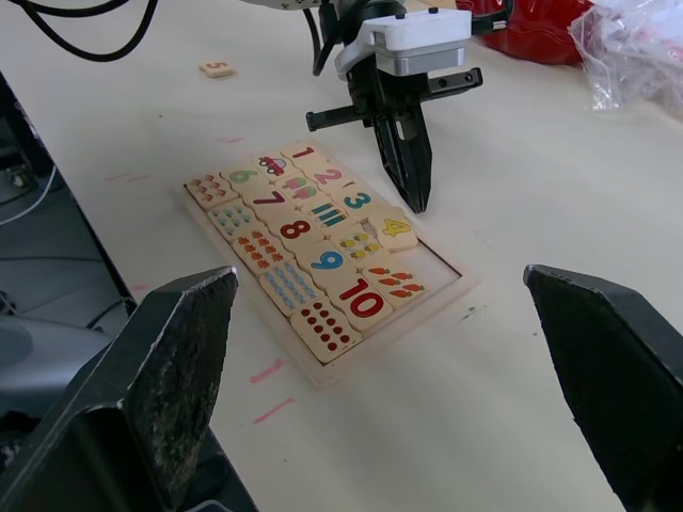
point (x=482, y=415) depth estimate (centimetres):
21.5
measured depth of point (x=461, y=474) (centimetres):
19.6
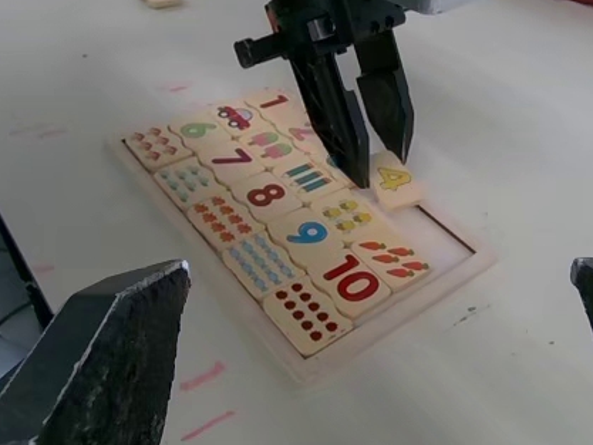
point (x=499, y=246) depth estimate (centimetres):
29.4
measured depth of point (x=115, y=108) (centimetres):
37.6
